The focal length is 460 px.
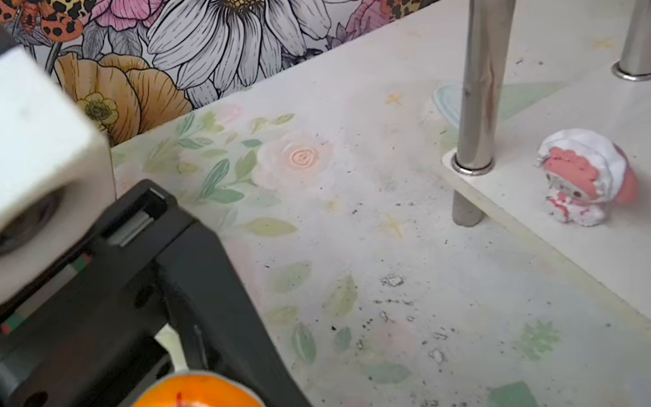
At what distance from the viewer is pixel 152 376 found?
15.1 centimetres

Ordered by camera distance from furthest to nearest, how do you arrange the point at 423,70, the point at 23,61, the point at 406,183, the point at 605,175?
the point at 423,70 > the point at 406,183 > the point at 605,175 > the point at 23,61

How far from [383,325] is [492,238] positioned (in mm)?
124

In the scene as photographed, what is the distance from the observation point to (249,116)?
2.045ft

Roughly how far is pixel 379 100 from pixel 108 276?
1.705ft

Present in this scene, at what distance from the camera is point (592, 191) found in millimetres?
345

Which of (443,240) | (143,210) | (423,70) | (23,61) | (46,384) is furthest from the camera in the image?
(423,70)

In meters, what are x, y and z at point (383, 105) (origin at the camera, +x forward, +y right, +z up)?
(0.598, 0.061, 0.110)

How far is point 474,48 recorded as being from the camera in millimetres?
349

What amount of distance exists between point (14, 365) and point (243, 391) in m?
0.059

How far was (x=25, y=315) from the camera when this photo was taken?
0.108 meters

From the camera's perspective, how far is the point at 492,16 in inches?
13.12

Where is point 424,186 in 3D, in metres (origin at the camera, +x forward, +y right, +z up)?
(0.507, 0.090, 0.016)

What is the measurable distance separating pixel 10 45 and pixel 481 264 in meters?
0.426

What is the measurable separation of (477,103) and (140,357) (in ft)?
1.005

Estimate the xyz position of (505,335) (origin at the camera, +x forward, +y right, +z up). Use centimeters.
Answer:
(40.0, 12.6, -9.4)

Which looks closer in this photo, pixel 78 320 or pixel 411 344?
pixel 78 320

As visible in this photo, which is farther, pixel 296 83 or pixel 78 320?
pixel 296 83

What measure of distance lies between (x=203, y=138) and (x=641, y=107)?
0.432m

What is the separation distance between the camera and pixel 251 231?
492 millimetres

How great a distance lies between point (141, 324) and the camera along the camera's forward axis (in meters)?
0.138

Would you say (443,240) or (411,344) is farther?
(443,240)

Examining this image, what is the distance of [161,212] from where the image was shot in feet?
0.458
